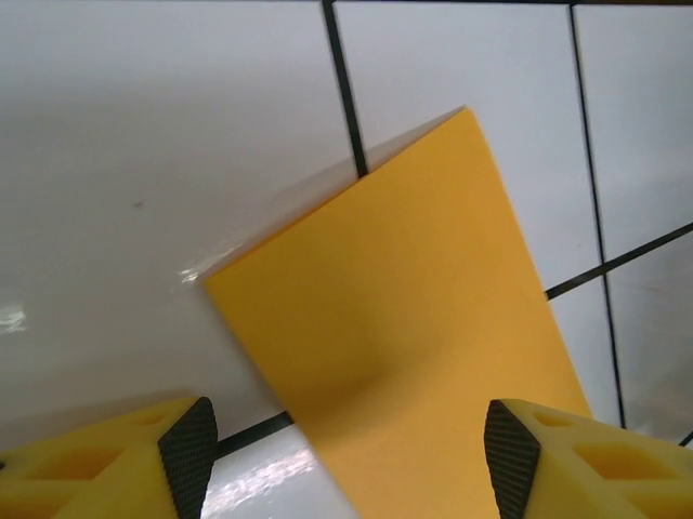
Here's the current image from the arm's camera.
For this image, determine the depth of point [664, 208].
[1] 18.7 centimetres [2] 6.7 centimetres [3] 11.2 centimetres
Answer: [1]
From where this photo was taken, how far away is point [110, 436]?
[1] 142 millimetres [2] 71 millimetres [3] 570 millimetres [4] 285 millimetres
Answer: [2]
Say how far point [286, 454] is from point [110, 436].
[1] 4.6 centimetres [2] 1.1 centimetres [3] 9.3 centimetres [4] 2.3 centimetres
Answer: [1]
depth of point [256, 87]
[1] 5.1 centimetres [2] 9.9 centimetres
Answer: [2]
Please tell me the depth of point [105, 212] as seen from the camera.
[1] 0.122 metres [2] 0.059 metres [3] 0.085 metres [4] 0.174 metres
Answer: [3]
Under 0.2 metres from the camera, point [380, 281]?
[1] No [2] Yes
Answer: [2]
